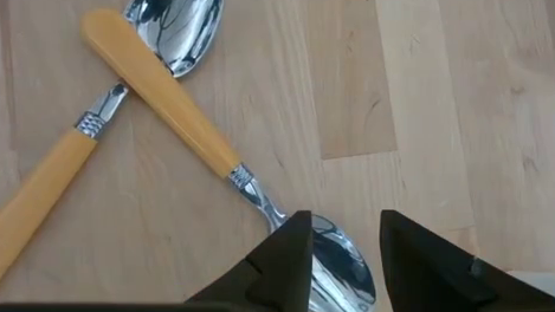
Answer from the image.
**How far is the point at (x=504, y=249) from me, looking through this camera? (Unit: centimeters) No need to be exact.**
Approx. 23 cm

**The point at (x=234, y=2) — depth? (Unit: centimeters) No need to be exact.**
Approx. 21 cm

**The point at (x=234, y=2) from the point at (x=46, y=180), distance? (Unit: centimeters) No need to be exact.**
Approx. 12 cm

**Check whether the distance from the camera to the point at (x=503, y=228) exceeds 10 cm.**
Yes

